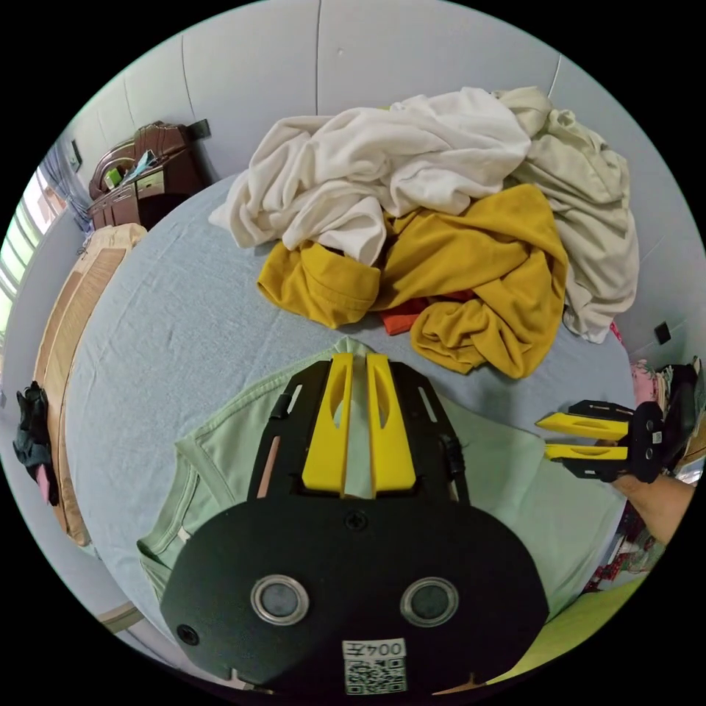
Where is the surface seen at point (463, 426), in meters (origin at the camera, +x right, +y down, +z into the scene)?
(0.104, 0.063, 0.179)

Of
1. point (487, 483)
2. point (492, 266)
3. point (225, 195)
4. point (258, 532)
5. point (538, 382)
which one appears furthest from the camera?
point (225, 195)

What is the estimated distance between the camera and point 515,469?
163 mm

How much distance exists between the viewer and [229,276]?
0.234 meters

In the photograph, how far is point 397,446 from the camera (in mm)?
73

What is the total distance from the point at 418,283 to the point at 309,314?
11.3 cm

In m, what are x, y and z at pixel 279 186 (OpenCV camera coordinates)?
(-0.083, -0.190, 0.169)

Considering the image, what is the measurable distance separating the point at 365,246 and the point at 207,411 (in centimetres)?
22.1

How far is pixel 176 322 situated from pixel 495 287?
35.8 centimetres

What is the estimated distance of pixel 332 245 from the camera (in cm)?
17.9

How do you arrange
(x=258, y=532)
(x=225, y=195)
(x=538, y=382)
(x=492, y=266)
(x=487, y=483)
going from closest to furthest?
1. (x=258, y=532)
2. (x=492, y=266)
3. (x=487, y=483)
4. (x=538, y=382)
5. (x=225, y=195)

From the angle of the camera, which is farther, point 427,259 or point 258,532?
point 427,259

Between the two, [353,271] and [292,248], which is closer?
[353,271]

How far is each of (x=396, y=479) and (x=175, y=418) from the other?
24.4cm

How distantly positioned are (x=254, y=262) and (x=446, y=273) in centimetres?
23.6

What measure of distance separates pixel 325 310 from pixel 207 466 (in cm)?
19.1

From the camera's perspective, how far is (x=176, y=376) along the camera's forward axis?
0.618 ft

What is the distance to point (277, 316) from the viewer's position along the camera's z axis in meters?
0.218

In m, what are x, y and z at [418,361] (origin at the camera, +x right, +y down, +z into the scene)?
(0.065, 0.001, 0.212)

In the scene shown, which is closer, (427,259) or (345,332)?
(427,259)

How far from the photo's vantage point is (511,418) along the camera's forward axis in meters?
0.201

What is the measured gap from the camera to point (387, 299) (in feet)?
0.665

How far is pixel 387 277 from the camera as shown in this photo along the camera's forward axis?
18.9cm
